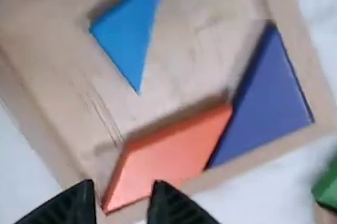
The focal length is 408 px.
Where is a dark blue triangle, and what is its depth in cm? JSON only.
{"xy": [266, 100], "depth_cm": 17.2}
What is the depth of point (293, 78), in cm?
16.8
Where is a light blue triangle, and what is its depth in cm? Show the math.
Location: (130, 31)
Edges: (91, 21), (152, 33)
Size in pixels = √((152 − 91)² + (33 − 21)²) = 62 px
Real size ≈ 2.4 cm
Distance = focal length × real size ÷ size in pixels = 408 × 2.4 ÷ 62 = 15.8 cm
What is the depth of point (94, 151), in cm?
18.8
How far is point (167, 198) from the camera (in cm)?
12.0
